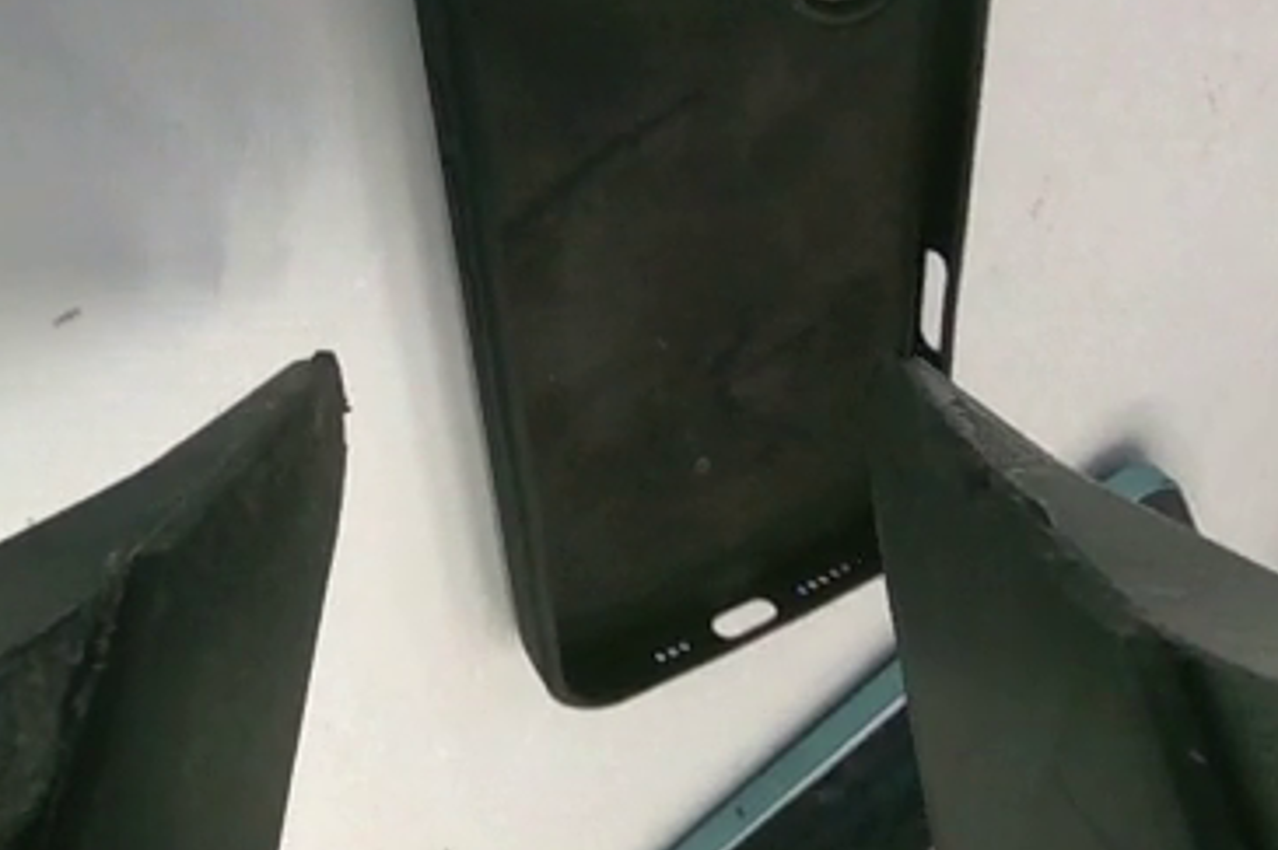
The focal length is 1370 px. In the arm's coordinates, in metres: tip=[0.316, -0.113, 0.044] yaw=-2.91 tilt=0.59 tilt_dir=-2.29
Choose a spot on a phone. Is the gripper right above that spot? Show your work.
Phone: pixel (803, 848)
Spot straight below the gripper: (492, 265)
Offset right in the picture ≈ 0.064 m
Offset up in the picture ≈ -0.173 m
Picture right, in the arm's axes = (cos(yaw), sin(yaw)) = (cos(-2.91), sin(-2.91)) = (-0.973, -0.230)
Picture up, in the arm's axes = (-sin(yaw), cos(yaw)) = (0.230, -0.973)
Move = offset right × picture right + offset up × picture up = 0.064 × (-0.973, -0.230) + (-0.173) × (0.230, -0.973) = (-0.102, 0.154) m
Target = tip + move = (0.316, -0.113) + (-0.102, 0.154) = (0.214, 0.041) m
Length of the move = √((-0.102)² + 0.154²) = 0.185 m
Lined up (within 0.02 m)? 0.185 ≥ 0.02, so no
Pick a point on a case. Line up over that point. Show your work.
Case: pixel (702, 148)
Spot straight below the gripper: (492, 265)
Offset right in the picture ≈ 0.031 m
Offset up in the picture ≈ 0.008 m
Picture right, in the arm's axes = (cos(yaw), sin(yaw)) = (cos(-2.91), sin(-2.91)) = (-0.973, -0.230)
Picture up, in the arm's axes = (-sin(yaw), cos(yaw)) = (0.230, -0.973)
Move = offset right × picture right + offset up × picture up = 0.031 × (-0.973, -0.230) + 0.008 × (0.230, -0.973) = (-0.028, -0.015) m
Target = tip + move = (0.316, -0.113) + (-0.028, -0.015) = (0.288, -0.128) m
Length of the move = √((-0.028)² + (-0.015)²) = 0.032 m
Lined up before moving (within 0.02 m)? 0.032 ≥ 0.02, so no
